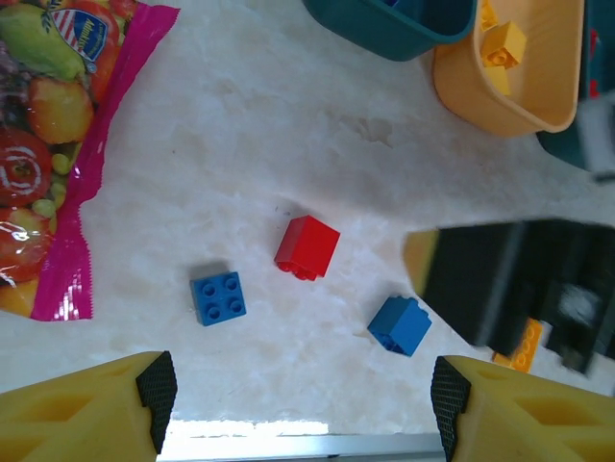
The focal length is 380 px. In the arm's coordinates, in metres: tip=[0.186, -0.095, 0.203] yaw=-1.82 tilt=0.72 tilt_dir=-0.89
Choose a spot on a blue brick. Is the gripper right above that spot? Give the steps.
Blue brick: at (216, 294)
Spot straight below the gripper: (174, 307)
Error right in the picture ≈ 0.025 m
Error up in the picture ≈ 0.011 m
Picture right, in the arm's axes = (cos(yaw), sin(yaw)) = (cos(-1.82), sin(-1.82)) = (-0.247, -0.969)
Picture up, in the arm's axes = (-sin(yaw), cos(yaw)) = (0.969, -0.247)
Move = error right × picture right + error up × picture up = 0.025 × (-0.247, -0.969) + 0.011 × (0.969, -0.247) = (0.004, -0.027) m
Goal = tip + move = (0.186, -0.095) + (0.004, -0.027) = (0.190, -0.122) m
Distance to move = √(0.004² + (-0.027)²) = 0.027 m
Lined up (within 0.02 m)? 0.027 ≥ 0.02, so no
